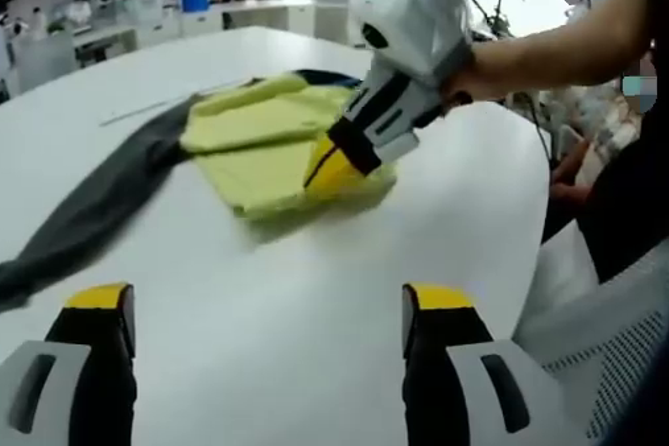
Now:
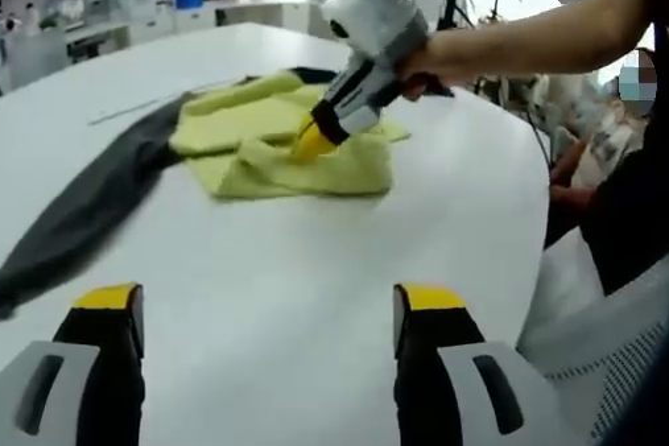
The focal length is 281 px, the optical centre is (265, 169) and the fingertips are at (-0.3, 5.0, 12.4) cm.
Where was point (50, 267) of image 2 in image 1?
[65, 257]
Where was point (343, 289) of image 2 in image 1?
[349, 283]
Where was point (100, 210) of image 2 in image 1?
[112, 206]
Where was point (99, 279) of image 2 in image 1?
[105, 272]
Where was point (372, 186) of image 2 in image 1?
[378, 187]
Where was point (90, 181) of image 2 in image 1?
[102, 178]
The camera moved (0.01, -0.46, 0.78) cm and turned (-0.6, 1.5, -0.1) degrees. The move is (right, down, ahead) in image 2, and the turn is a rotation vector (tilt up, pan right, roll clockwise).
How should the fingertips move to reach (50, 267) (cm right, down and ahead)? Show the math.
Match in image 1: (65, 257)
Lens distortion: large, but it has little effect on this depth
Without the rotation = (65, 257) rotated by (0.6, -1.5, 0.1) degrees = (54, 255)
Parallax in y = 255 - 267 = -12 px
Pixels from centre = 255 - 169 = 86 px
Depth = (focal length * move down - pixels from centre * move ahead) / parallax = (281 * (-0.46) - 86 * 0.78) / (-12) = (-129.26 - 67.08) / (-12) = -196.34 / (-12) = 16.4 cm
Right of the camera: about -17.0 cm
Down from the camera: about 7.7 cm
From the fingertips = (right, down, depth) - fingertips = (-17.0, 7.7, 16.4) - (-0.3, 5.0, 12.4) = (-16.7, 2.7, 4.0) cm
Would closing now pinch that exact spot? no
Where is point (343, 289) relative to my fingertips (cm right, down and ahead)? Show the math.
Match in image 1: (349, 283)
Lens distortion: too large to triangulate
Depth by eye: about 18.3 cm
Right of the camera: about 5.6 cm
Down from the camera: about 8.6 cm
From the fingertips = (right, down, depth) - fingertips = (5.6, 8.6, 18.3) - (-0.3, 5.0, 12.4) = (5.9, 3.6, 5.9) cm
Would closing now pinch that exact spot? no
